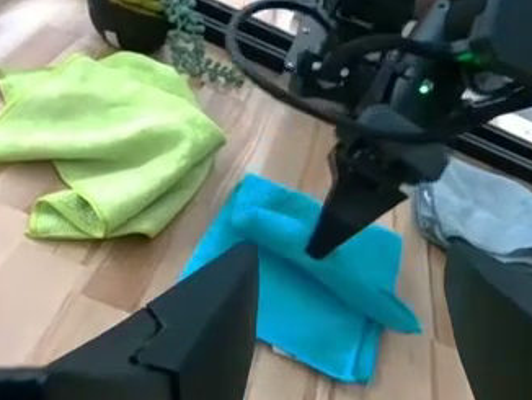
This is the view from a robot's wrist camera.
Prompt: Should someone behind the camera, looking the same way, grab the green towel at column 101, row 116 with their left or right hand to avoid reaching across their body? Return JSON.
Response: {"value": "left"}

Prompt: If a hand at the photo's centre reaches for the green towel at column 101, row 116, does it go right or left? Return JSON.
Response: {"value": "left"}

